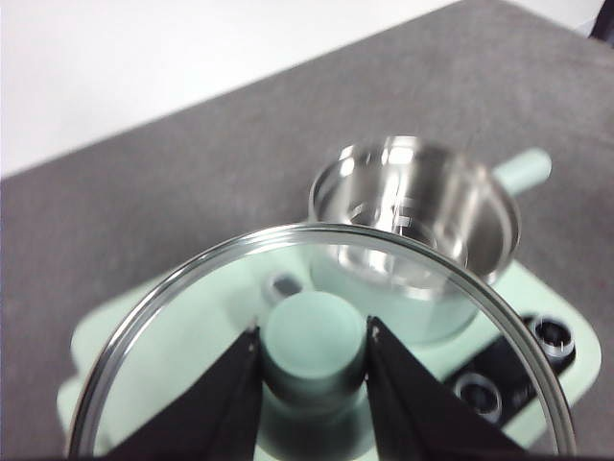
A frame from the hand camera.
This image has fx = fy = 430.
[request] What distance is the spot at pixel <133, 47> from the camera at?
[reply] Approximately 0.537 m.
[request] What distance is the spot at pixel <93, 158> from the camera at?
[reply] Approximately 0.560 m.
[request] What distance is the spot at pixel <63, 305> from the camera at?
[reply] Approximately 0.427 m.
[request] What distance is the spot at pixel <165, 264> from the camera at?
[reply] Approximately 0.459 m.
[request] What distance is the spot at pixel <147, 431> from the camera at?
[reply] Approximately 0.074 m.
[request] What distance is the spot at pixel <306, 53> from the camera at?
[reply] Approximately 0.717 m.
